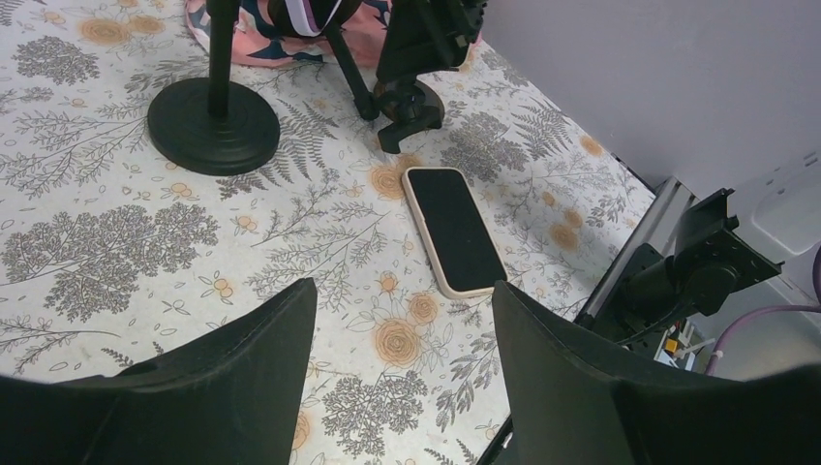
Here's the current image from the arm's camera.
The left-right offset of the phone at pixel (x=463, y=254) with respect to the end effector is 5.1cm to the right.
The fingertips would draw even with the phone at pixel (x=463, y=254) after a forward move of 16.7cm.
